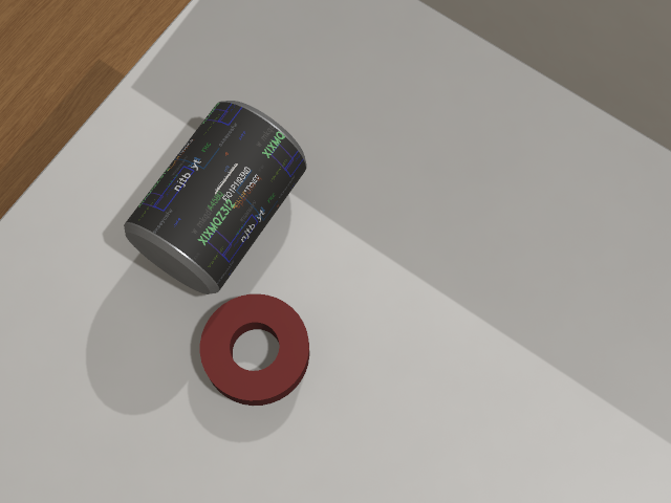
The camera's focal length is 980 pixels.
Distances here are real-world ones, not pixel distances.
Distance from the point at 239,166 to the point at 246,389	141 mm
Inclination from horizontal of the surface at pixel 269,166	42°
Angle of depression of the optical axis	71°
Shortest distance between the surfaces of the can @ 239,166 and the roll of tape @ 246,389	8 mm
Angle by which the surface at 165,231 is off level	3°
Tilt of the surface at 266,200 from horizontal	65°
